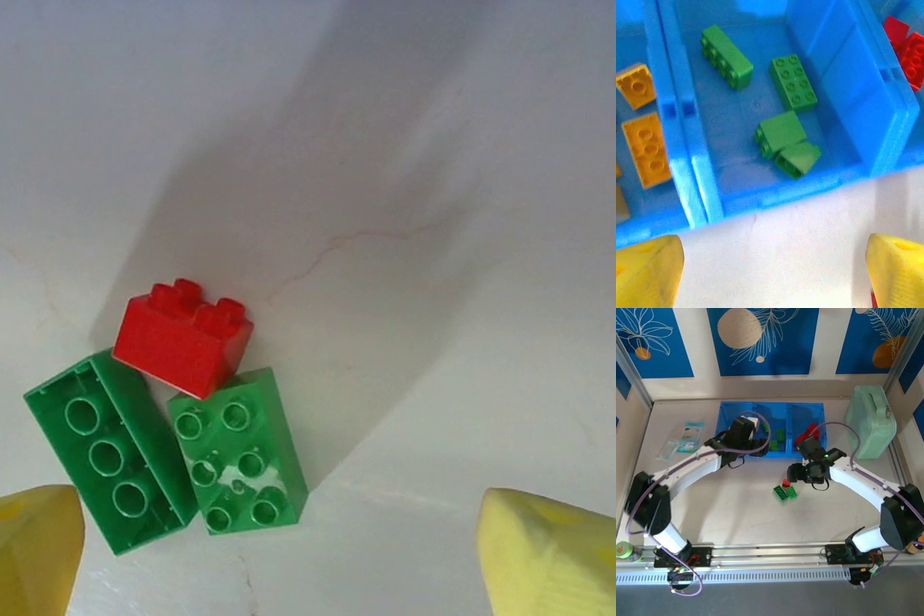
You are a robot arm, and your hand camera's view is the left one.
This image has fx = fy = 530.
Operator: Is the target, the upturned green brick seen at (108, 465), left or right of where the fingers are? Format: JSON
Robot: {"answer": "left"}
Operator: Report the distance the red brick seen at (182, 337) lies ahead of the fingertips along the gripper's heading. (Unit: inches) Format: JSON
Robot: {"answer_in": 2.5}
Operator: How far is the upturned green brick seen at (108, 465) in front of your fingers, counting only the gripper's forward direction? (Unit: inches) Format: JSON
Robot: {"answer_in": 2.6}
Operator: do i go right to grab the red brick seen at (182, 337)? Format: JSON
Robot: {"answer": false}
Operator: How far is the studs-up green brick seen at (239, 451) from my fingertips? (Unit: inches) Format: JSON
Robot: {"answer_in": 2.9}
